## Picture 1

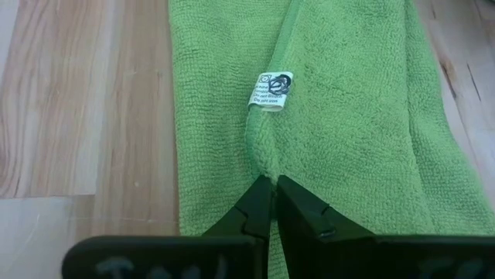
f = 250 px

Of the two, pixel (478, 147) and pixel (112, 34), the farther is pixel (478, 147).
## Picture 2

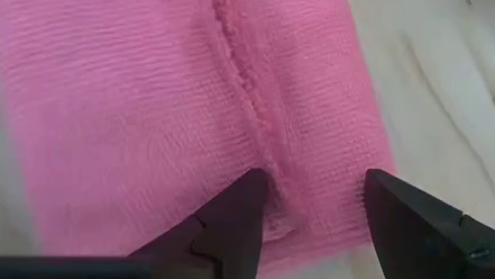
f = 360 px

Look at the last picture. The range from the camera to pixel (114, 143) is 11.9 centimetres.
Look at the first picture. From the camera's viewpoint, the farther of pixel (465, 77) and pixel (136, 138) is pixel (465, 77).
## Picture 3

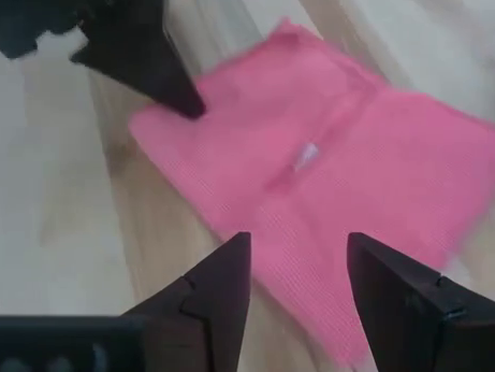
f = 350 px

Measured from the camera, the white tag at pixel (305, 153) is 21.9 centimetres away.
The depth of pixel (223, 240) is 19.9 centimetres.
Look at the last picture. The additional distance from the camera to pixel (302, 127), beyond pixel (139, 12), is 5.0 centimetres.
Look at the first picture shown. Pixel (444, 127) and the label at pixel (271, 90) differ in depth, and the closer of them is the label at pixel (271, 90).
